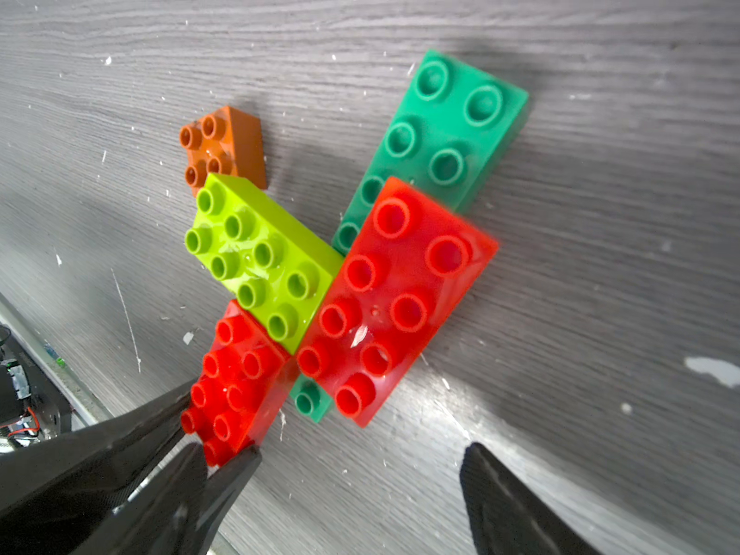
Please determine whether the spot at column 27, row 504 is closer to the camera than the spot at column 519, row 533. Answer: No.
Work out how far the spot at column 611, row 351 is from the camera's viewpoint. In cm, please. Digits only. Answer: 10.1
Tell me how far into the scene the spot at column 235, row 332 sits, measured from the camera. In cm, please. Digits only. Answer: 10.8
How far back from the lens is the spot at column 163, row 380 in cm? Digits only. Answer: 21.3
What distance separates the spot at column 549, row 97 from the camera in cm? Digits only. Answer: 9.9
